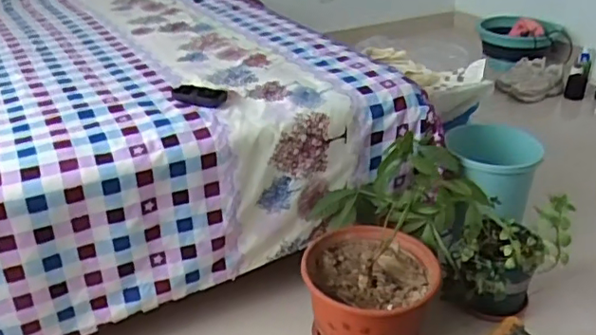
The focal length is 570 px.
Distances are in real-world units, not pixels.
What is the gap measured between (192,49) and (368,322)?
768 millimetres

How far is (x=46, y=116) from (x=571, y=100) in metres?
2.011

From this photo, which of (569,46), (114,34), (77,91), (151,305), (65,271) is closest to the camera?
(65,271)

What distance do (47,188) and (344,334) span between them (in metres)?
0.578

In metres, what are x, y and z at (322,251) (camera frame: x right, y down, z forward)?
(0.049, 0.171, 1.169)

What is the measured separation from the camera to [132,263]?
3.382 ft

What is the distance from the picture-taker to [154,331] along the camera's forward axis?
3.657ft

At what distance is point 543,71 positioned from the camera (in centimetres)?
239.2

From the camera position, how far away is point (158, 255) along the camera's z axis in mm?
1065

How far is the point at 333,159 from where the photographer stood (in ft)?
3.786

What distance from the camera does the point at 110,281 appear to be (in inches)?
40.56

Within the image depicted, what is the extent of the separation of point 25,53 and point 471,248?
114.8 cm

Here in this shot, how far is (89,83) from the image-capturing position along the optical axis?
1.247 metres

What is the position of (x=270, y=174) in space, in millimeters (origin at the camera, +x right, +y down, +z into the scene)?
(-52, 13, 1093)

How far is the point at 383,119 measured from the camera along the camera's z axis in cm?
117.5

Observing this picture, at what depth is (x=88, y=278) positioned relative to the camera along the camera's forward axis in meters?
1.008

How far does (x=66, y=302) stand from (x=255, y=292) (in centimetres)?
37.5

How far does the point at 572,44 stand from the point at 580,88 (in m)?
0.308

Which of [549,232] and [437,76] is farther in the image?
[437,76]

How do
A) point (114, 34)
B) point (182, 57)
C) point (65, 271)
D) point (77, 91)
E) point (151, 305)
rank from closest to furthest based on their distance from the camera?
point (65, 271) < point (151, 305) < point (77, 91) < point (182, 57) < point (114, 34)

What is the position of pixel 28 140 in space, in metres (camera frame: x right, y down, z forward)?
(-0.472, -0.047, 0.992)

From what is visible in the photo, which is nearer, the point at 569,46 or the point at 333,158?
the point at 333,158

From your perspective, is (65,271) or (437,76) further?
(437,76)
